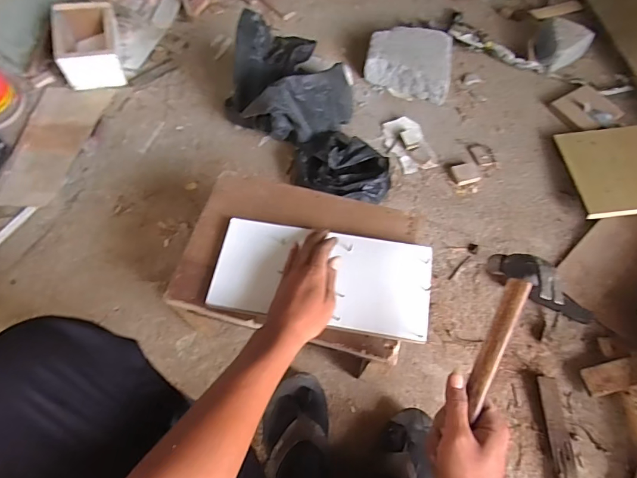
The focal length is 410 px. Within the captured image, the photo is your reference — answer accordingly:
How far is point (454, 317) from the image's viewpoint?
2.517 feet

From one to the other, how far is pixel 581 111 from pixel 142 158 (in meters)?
1.025

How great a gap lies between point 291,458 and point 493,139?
0.797 metres

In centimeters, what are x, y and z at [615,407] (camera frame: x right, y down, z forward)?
(50.4, 28.5, 69.0)

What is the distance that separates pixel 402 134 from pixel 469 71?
305 millimetres

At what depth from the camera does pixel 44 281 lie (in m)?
0.779

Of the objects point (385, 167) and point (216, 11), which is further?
point (216, 11)

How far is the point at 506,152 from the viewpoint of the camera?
93.7cm

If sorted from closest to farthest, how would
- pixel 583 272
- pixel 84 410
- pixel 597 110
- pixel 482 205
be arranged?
1. pixel 84 410
2. pixel 583 272
3. pixel 482 205
4. pixel 597 110

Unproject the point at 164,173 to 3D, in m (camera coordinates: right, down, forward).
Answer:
(-0.337, -0.144, 0.893)

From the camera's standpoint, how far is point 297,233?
57.0 centimetres

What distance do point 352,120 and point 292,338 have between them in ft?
2.127

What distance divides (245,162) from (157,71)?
1.220 ft

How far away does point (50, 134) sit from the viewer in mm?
930

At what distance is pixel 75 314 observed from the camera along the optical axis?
761 millimetres

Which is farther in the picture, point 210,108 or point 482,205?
point 210,108

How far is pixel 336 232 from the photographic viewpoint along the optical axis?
1.864ft

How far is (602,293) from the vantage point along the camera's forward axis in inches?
30.29

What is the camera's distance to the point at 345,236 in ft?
1.848

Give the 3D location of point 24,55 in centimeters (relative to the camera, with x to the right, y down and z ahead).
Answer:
(-74.8, -46.6, 103.6)

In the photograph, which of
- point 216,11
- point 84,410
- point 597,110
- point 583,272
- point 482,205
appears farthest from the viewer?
point 216,11

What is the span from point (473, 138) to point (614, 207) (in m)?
0.322

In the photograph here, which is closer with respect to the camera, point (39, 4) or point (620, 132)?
point (620, 132)
